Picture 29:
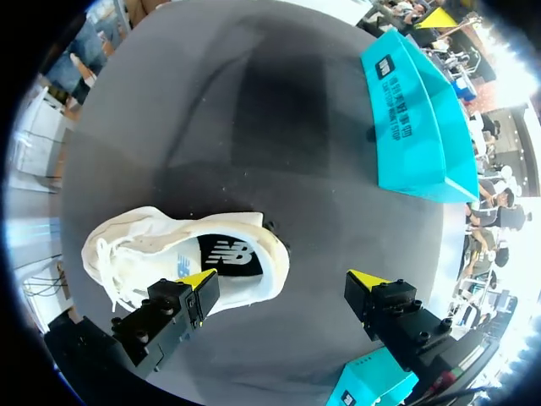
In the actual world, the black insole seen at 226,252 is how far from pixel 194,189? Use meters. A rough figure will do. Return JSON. {"estimate_m": 0.10}
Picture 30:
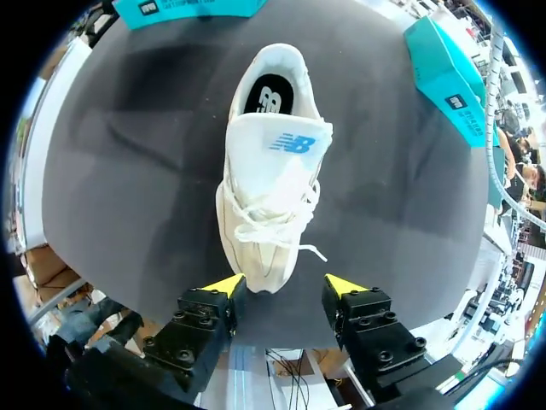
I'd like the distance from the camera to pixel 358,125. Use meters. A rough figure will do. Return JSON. {"estimate_m": 0.26}
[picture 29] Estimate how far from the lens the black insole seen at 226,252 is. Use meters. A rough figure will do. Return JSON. {"estimate_m": 0.19}
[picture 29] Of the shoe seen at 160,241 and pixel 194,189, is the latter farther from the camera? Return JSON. {"estimate": true}
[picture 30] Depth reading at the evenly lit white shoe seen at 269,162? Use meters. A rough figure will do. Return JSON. {"estimate_m": 0.11}
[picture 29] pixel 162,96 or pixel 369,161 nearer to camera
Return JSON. {"estimate": "pixel 162,96"}
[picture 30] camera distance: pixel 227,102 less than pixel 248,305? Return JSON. {"estimate": true}
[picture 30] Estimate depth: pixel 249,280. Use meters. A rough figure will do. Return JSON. {"estimate_m": 0.19}
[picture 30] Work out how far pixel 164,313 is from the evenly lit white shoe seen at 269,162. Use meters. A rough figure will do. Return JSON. {"estimate_m": 0.33}
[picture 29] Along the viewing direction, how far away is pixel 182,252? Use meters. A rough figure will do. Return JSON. {"estimate_m": 0.14}
